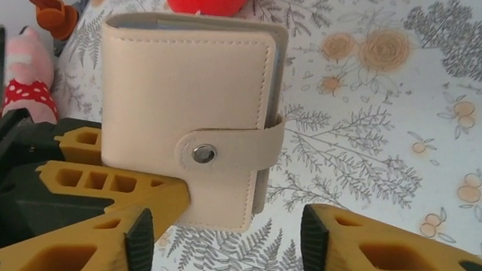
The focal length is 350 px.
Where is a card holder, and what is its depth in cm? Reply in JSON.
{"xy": [184, 96], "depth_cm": 14.0}
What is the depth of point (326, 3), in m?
0.35
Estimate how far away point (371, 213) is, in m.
0.27
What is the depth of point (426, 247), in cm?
6.8
